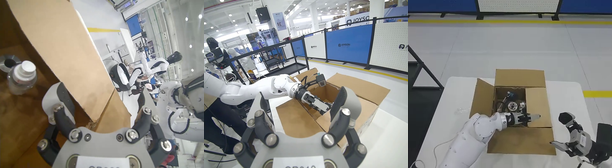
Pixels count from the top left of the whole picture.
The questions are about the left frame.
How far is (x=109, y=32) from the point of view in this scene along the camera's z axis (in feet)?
8.716

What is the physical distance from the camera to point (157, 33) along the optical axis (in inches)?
226.45

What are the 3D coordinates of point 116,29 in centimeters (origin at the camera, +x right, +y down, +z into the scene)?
(53.2, -242.3, 333.1)

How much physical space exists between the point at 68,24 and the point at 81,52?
0.171 ft

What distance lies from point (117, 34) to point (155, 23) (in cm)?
478.1

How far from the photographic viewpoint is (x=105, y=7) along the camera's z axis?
9.571 ft

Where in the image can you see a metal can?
(8, 63)

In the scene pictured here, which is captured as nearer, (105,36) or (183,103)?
(183,103)

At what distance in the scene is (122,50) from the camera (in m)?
2.942

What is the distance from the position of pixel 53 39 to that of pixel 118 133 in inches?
5.70

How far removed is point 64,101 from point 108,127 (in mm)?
116

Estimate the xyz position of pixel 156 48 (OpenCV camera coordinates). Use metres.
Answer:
(4.487, -3.038, 6.276)

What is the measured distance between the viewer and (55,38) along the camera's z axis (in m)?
0.110

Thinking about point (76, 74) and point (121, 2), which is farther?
point (121, 2)

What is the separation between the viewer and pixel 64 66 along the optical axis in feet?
0.383

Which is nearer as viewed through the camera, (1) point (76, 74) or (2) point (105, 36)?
(1) point (76, 74)

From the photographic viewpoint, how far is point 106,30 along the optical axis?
2449 millimetres

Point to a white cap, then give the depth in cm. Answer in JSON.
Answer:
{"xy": [22, 76], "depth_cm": 9.2}

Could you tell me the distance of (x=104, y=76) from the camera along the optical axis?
0.195 meters
